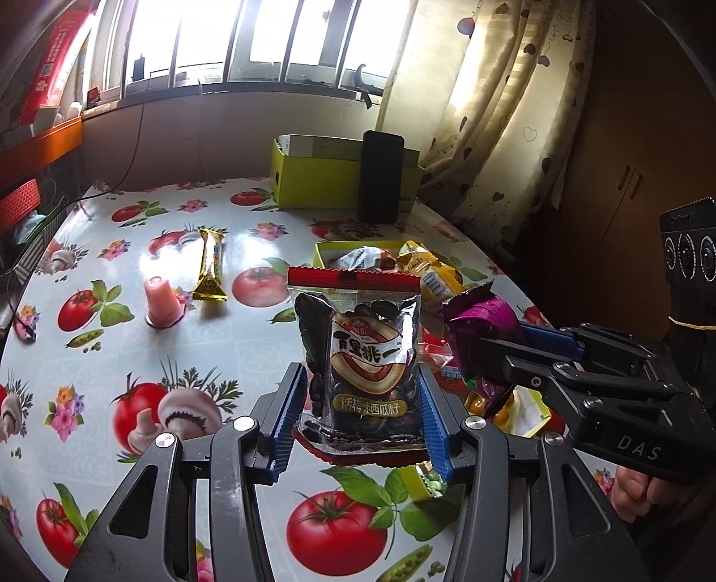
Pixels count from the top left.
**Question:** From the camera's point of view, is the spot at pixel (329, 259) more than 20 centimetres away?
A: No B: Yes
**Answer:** B

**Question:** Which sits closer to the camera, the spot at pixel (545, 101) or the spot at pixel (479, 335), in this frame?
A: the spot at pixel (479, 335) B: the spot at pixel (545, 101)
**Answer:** A

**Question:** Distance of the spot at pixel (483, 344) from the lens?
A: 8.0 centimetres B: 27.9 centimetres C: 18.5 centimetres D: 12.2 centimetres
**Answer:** D

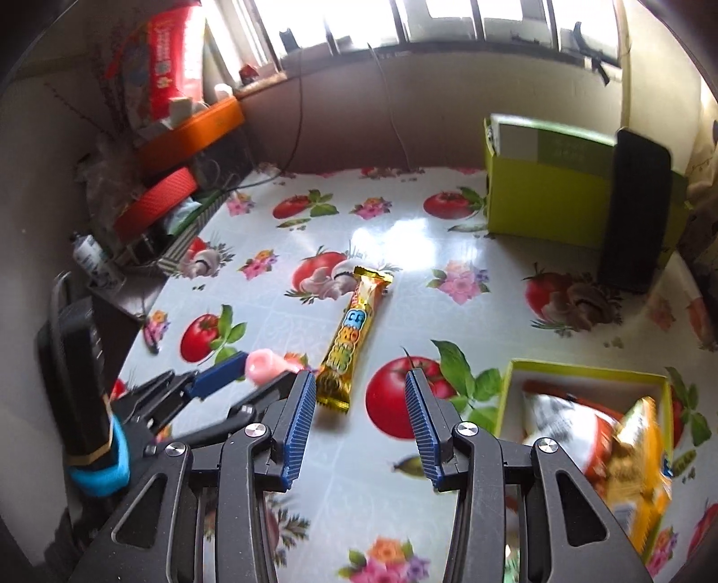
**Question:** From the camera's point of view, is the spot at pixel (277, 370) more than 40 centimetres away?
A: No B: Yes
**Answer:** A

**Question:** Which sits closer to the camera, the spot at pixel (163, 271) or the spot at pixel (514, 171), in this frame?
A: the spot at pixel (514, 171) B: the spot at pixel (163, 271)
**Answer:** A

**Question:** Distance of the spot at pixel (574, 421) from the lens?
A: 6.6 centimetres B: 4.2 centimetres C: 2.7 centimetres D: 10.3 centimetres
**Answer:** D

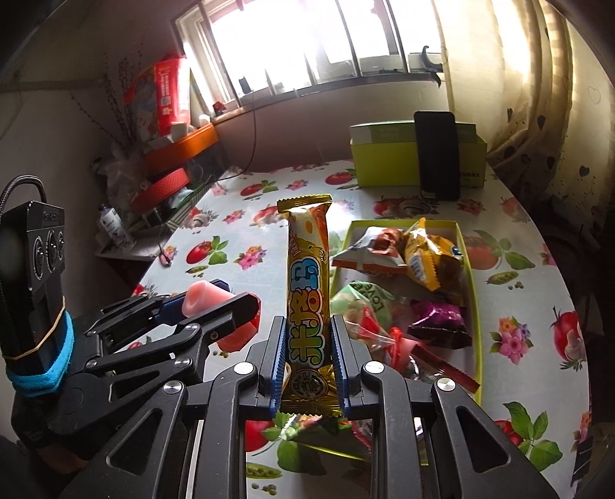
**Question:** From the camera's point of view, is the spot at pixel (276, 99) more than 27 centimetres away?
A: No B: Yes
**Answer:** B

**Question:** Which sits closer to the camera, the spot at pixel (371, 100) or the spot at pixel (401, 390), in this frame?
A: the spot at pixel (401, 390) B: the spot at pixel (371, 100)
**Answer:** A

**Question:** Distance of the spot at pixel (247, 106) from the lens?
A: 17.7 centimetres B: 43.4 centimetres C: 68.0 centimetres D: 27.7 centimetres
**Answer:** C

